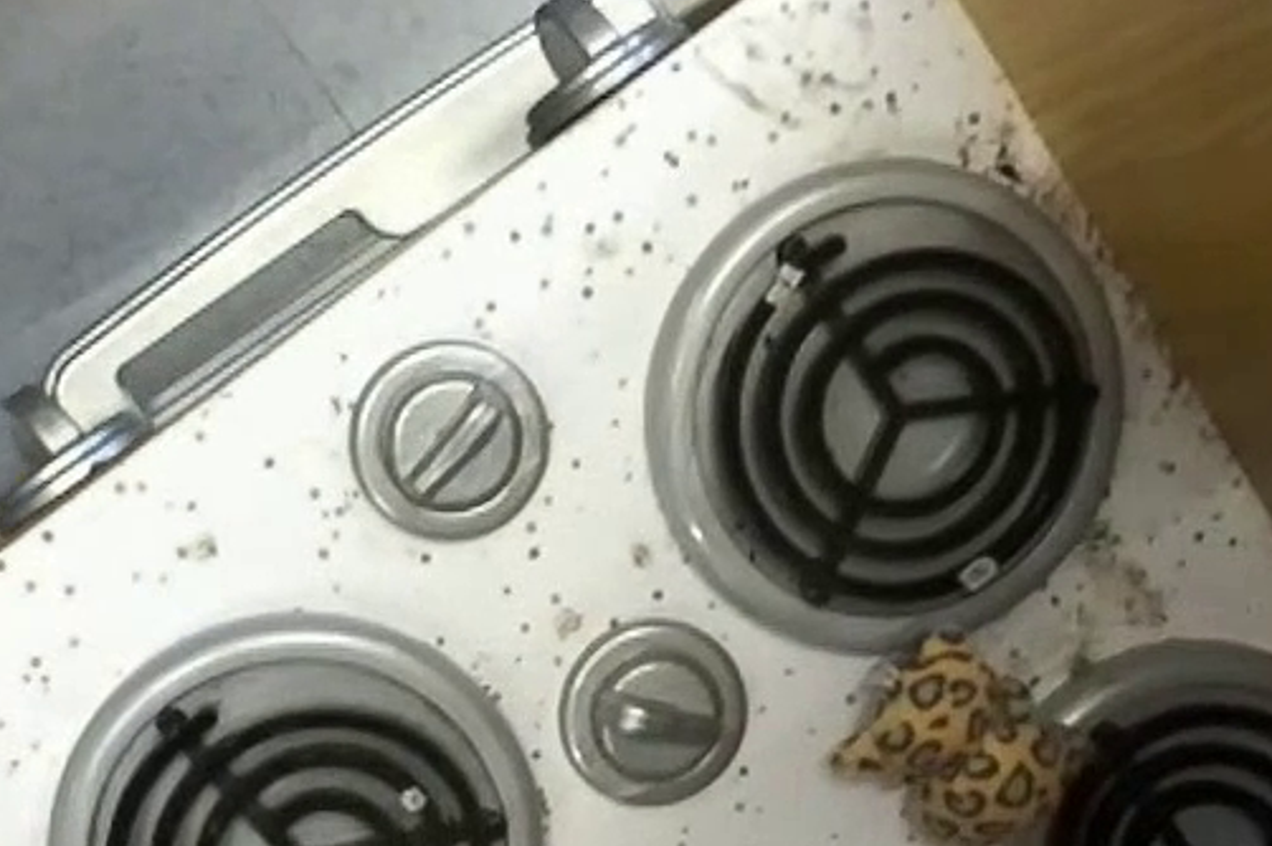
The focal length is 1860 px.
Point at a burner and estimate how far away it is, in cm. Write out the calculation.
Position in the image: (888, 353)
Edge pixels: (654, 465), (1114, 341)
Span in pixels = sqrt((1114 - 654)^2 + (465 - 341)^2) = 476 px
Physical span ≈ 13.1 cm
Distance = focal length * physical span / span in pixels = 1860 * 13.1 / 476 = 51.2 cm
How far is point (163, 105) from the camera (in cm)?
101.1
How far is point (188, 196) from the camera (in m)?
1.022
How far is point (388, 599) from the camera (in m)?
0.507
